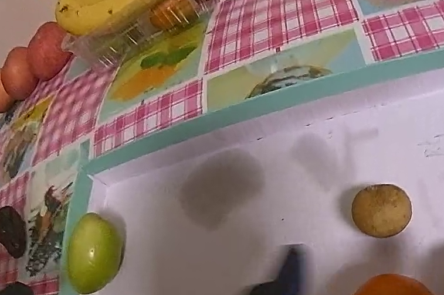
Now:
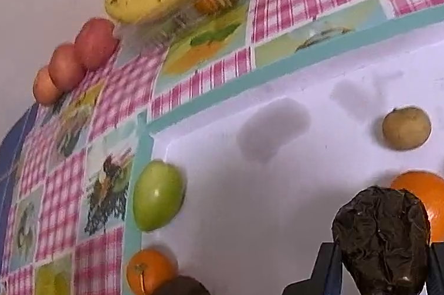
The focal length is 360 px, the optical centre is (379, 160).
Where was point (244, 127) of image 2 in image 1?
[190, 181]
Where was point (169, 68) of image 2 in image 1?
[116, 92]
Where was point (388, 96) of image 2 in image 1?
[360, 162]
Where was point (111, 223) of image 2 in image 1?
[51, 268]
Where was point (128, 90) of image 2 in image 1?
[73, 111]
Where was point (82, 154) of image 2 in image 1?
[26, 179]
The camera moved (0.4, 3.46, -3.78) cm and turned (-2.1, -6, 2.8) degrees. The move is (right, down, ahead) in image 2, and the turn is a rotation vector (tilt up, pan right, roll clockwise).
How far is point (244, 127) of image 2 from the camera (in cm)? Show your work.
In image 1: (190, 181)
Lens distortion: too large to triangulate
Estimated depth ≈ 25.0 cm
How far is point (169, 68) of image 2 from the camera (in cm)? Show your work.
In image 1: (116, 92)
Lens distortion: too large to triangulate
Estimated depth ≈ 31.5 cm
